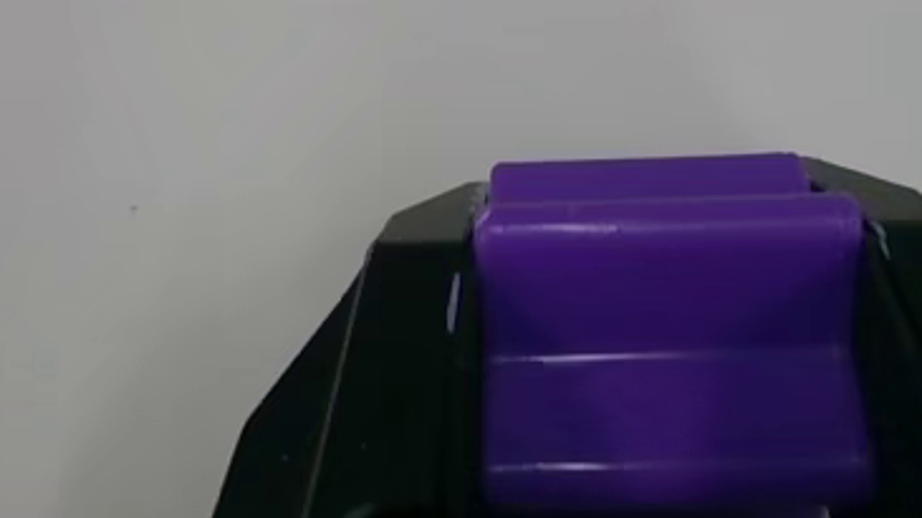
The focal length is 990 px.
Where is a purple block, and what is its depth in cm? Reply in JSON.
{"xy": [663, 296], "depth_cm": 7.4}
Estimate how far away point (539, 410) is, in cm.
7.2
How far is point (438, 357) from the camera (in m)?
0.065
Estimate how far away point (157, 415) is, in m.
0.093
